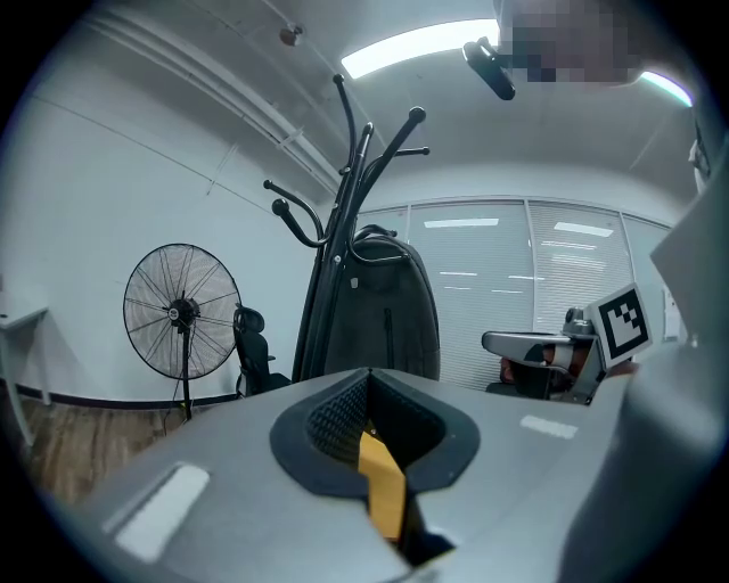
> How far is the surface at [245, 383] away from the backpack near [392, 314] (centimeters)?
125.3 centimeters.
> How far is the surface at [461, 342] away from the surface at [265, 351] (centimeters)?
134.3 centimeters.
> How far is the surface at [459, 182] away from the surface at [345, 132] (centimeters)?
155.8 centimeters.
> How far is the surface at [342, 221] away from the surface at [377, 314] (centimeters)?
20.1 centimeters.
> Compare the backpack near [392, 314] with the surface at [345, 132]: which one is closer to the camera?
The backpack near [392, 314].
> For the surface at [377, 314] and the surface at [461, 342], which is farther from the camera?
The surface at [461, 342].
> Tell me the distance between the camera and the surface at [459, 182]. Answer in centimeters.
133.1 centimeters.
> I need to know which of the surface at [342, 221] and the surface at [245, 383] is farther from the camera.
The surface at [245, 383].
